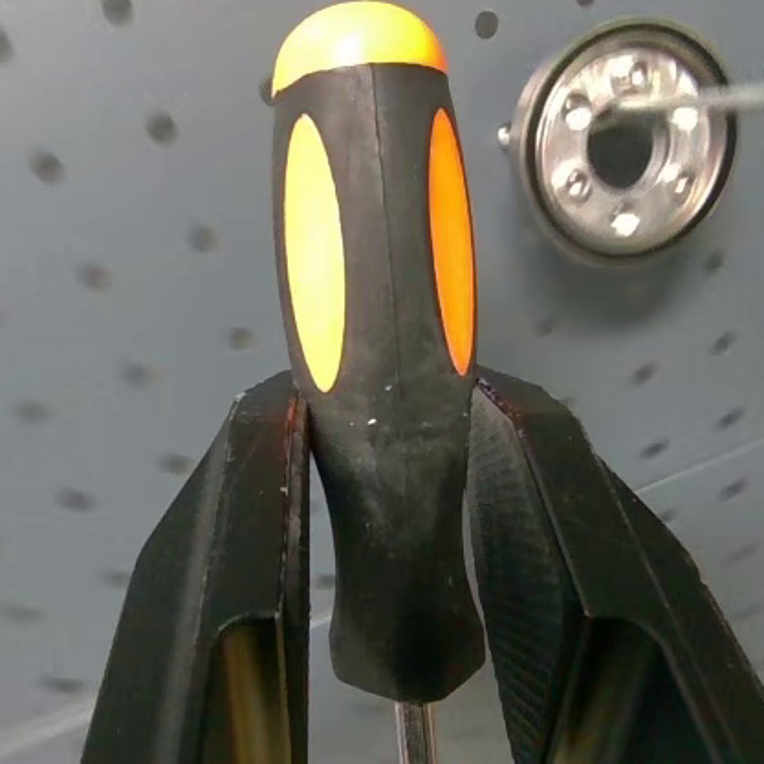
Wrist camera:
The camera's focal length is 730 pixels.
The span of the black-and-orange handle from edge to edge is 0.9 inches.
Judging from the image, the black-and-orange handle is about 3.5 inches long.
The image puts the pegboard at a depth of 6.6 inches.
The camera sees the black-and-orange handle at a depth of 3.3 inches.
